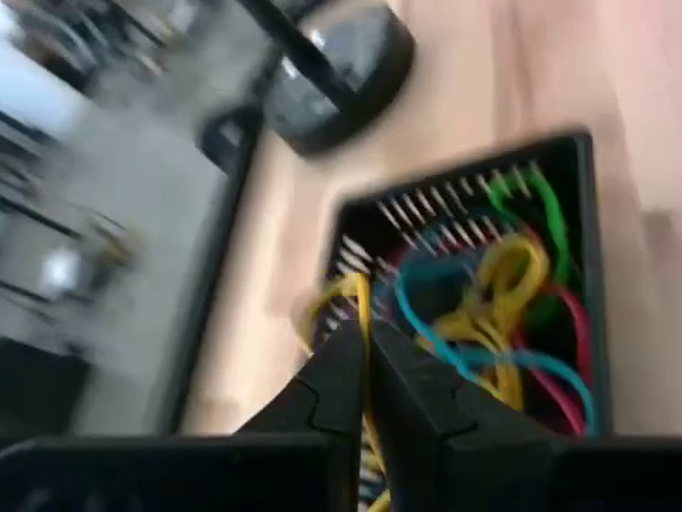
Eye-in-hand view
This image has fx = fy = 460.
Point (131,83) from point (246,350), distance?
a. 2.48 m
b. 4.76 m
b
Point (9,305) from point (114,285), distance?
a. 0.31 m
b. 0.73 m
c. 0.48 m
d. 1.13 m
d
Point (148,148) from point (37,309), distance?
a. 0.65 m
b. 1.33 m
b
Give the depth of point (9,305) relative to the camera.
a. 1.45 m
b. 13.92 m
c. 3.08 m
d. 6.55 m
c
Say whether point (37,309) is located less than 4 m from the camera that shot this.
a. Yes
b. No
a
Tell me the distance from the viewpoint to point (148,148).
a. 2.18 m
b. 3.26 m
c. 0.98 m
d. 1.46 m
b
